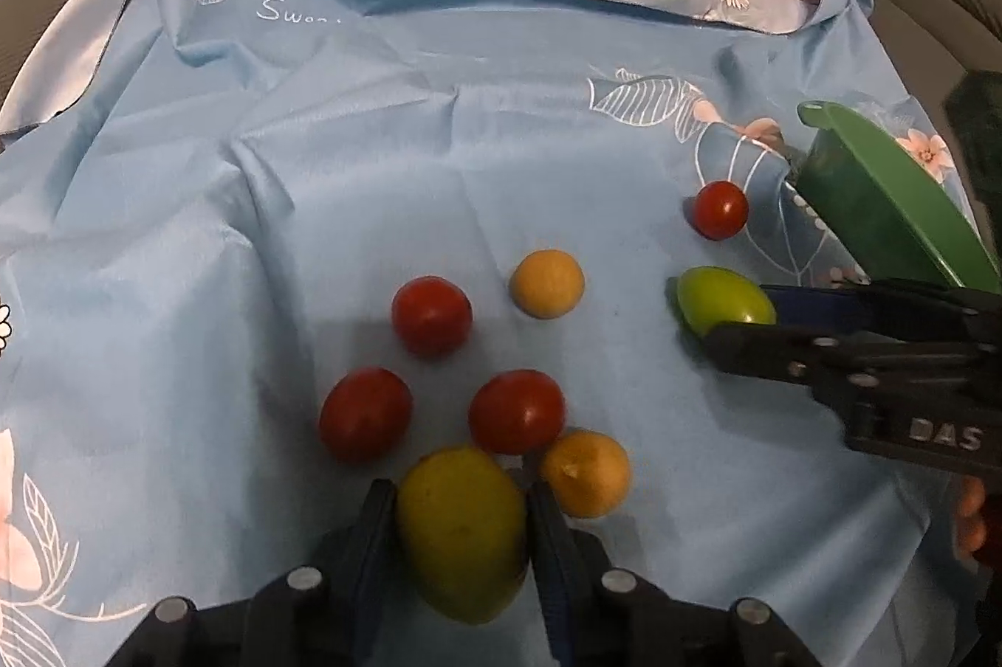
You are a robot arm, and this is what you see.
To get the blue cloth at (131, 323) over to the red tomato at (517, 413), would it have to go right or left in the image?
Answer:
Right
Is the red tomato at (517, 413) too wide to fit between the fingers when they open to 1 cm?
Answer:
Yep
